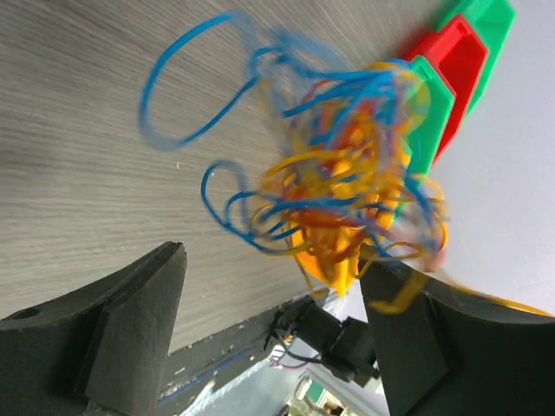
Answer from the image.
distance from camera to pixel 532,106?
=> The depth is 0.673 m.
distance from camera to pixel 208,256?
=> The depth is 0.284 m.
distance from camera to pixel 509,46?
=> The depth is 0.694 m.
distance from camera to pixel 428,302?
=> The depth is 0.083 m.
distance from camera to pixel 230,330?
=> The depth is 0.386 m.
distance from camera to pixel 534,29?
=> The depth is 0.676 m.
